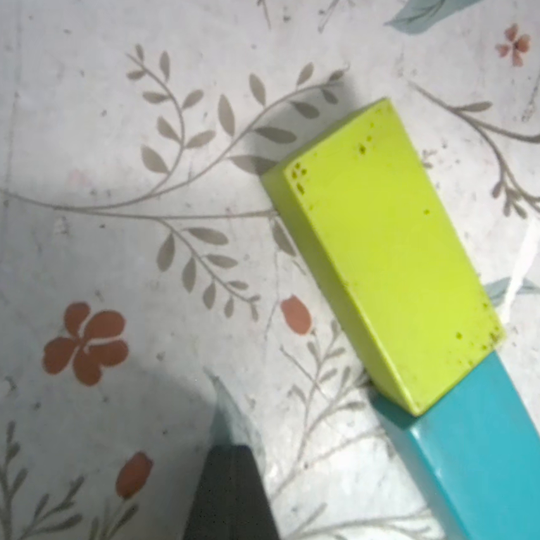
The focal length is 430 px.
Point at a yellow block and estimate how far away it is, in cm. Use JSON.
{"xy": [354, 196], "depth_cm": 8.9}
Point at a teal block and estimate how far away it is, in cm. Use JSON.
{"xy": [473, 452], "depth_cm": 9.7}
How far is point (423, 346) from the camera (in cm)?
9.3
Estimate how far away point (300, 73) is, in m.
0.102
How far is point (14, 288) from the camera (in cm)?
8.7
